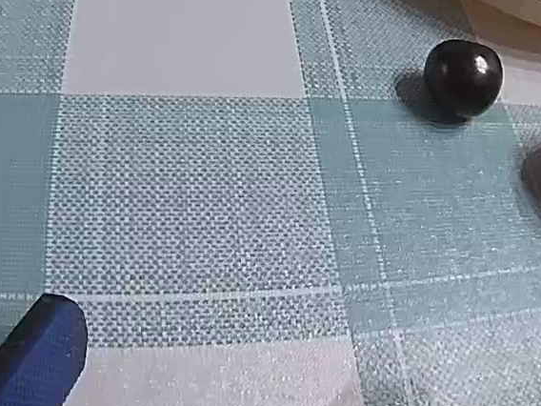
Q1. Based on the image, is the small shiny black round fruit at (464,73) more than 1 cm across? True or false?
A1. true

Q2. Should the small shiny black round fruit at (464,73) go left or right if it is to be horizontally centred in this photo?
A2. left

